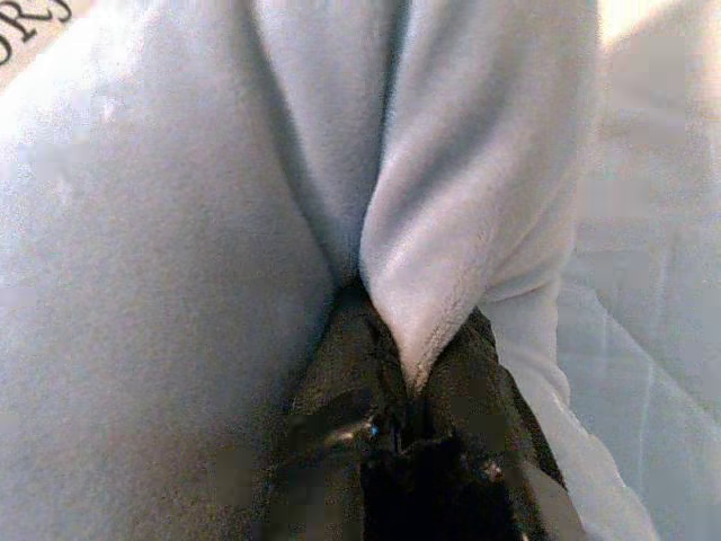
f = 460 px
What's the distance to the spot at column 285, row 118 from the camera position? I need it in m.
0.072 m.
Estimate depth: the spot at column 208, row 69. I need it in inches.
2.9 in from the camera.
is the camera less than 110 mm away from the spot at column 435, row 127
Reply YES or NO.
YES
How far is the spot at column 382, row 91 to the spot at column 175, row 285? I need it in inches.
That's roughly 1.6 in.
